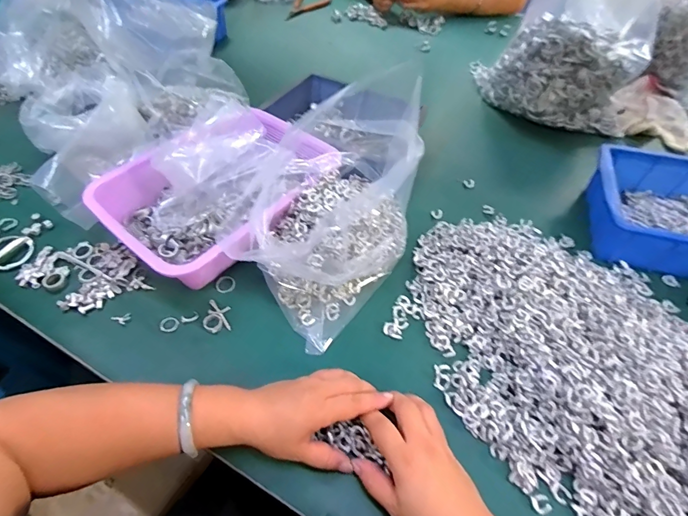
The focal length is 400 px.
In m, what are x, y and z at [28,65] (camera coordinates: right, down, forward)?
(-0.539, -0.328, 0.630)

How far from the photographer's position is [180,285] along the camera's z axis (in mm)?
488

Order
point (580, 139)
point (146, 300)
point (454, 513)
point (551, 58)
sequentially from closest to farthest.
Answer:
point (454, 513)
point (146, 300)
point (551, 58)
point (580, 139)

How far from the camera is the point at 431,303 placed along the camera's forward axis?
49.5cm

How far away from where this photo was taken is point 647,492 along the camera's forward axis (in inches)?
14.38

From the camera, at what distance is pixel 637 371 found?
41.9cm

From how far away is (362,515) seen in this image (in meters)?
0.351

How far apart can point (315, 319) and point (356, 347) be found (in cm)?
5.9

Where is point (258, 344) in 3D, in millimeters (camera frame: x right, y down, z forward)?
(-101, 100, 451)

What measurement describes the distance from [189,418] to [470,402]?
0.274 metres

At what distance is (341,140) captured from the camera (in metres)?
0.697

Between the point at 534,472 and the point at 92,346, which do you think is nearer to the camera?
the point at 534,472

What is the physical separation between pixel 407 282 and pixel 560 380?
0.627 ft

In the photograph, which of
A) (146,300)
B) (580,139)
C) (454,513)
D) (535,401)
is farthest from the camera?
(580,139)

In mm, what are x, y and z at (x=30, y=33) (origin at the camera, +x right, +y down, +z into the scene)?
(-590, -422, 694)

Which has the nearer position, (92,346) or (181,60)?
(92,346)

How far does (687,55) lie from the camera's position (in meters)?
0.773

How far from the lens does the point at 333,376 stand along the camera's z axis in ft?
1.259

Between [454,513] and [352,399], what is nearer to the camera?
[454,513]

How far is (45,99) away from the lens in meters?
0.611

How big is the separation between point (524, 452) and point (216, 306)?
35.7 cm

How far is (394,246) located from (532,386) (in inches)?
8.31

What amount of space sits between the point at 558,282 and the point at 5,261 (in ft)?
2.313
